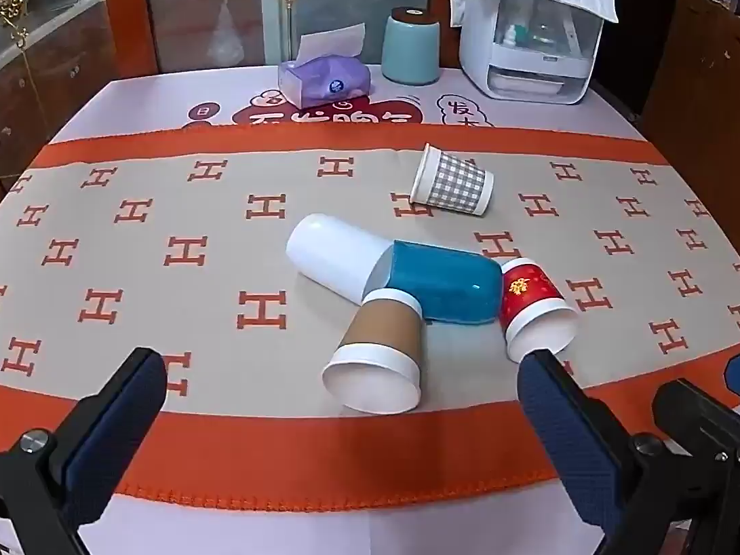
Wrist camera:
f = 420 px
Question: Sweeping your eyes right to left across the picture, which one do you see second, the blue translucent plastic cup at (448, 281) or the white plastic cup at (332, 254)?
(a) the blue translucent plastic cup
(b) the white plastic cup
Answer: (b) the white plastic cup

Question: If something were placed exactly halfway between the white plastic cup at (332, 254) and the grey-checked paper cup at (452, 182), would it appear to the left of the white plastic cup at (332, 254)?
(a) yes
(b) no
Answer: (b) no

